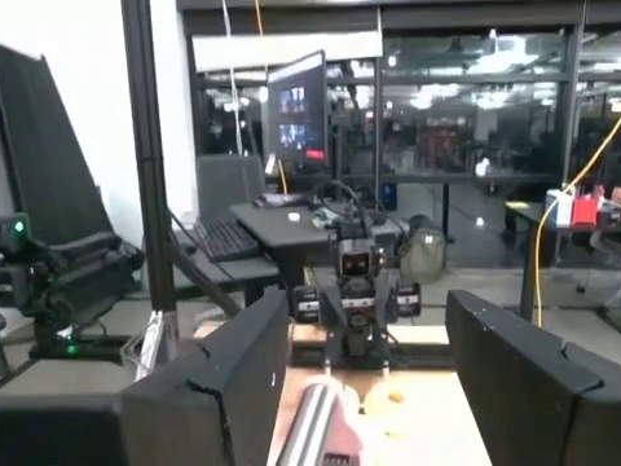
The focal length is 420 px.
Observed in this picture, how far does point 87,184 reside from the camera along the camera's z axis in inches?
123.64

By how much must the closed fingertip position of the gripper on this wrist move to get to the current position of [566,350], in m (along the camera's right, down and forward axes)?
(0.027, 0.001, -0.039)

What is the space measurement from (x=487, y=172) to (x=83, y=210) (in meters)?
3.633

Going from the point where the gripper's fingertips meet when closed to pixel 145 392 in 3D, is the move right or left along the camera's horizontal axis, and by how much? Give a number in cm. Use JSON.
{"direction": "left", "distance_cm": 4.0}

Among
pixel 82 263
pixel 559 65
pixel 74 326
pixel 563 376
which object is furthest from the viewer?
pixel 559 65

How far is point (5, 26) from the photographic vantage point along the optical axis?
2803 millimetres

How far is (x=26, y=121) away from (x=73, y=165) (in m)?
0.400

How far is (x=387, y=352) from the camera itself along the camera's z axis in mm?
856

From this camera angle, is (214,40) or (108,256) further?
(214,40)

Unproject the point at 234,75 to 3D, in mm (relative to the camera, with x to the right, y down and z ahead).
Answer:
(-752, -1580, 4264)

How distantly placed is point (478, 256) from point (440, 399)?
155.27 inches

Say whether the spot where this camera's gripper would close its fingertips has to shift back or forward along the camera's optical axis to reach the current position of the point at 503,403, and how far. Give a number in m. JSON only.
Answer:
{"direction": "back", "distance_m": 0.032}

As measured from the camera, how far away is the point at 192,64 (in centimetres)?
437.3

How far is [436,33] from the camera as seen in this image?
407.3cm

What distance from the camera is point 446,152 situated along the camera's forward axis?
423.9cm

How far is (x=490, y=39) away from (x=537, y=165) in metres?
1.323

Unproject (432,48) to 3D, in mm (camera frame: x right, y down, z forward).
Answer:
(1223, -1836, 4101)

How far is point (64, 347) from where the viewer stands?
1.116 meters

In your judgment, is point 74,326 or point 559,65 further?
point 559,65

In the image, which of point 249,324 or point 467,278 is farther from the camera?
point 467,278

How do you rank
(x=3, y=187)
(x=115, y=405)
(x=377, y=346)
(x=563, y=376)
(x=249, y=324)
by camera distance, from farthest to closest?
(x=3, y=187), (x=377, y=346), (x=249, y=324), (x=563, y=376), (x=115, y=405)

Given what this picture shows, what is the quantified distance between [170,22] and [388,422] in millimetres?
4226

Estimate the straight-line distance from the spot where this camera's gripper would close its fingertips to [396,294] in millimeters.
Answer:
521

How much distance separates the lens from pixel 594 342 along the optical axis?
298.0 centimetres

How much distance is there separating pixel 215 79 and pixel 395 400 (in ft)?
13.808

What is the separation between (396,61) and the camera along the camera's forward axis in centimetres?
417.7

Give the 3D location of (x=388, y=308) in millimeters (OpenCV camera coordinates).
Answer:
(116, 111, 611)
